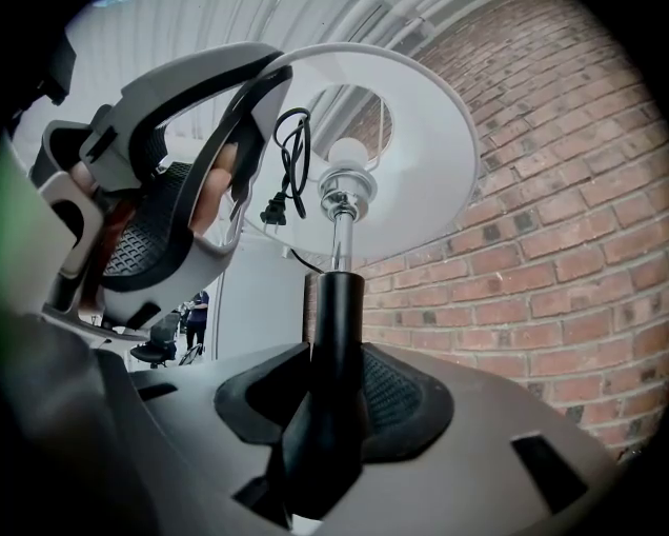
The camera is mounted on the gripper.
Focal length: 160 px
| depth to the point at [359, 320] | 103 millimeters |
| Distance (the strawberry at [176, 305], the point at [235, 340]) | Not visible |
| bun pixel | No bun in view |
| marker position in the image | Can't see any marker |
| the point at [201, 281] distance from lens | 51 millimeters |
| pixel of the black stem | [337, 324] |
